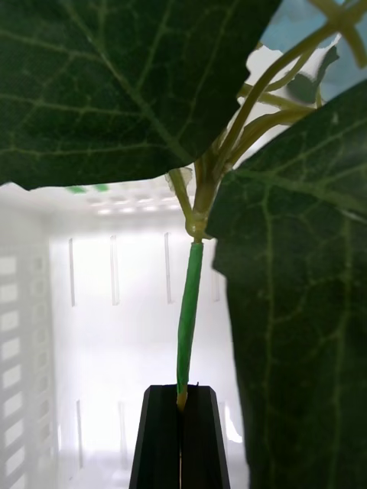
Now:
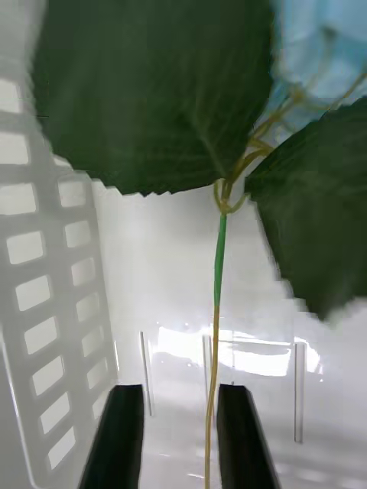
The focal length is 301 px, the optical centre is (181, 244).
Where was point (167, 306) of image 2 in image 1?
[96, 381]
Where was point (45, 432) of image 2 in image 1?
[7, 475]
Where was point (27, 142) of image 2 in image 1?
[16, 286]
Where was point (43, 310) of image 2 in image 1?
[15, 387]
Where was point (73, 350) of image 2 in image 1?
[30, 415]
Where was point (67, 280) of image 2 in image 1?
[31, 367]
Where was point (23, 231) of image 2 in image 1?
[10, 338]
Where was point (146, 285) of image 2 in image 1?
[82, 367]
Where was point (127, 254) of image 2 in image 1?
[71, 347]
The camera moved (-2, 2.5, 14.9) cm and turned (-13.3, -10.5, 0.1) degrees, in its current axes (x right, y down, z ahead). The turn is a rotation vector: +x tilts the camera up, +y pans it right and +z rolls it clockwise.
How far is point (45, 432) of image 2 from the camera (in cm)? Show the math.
Same point in image 1: (7, 475)
Lens distortion: too large to triangulate
Depth ≈ 17.0 cm
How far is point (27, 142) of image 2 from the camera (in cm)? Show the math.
Same point in image 1: (16, 286)
Lens distortion: small
With the camera's turn undone = (16, 286) rotated by (13.3, 10.5, -0.1) degrees = (83, 215)
Shift in y = 215 - 142 = 73 px
Pixels from centre = 215 - 244 = -29 px
Depth = (focal length × move down - pixels from centre × move ahead) / shift = (301 × 2.5 - (-29) × 14.9) / 73 = (752.5 - (-432.1)) / 73 = 1184.6 / 73 = 16.2 cm
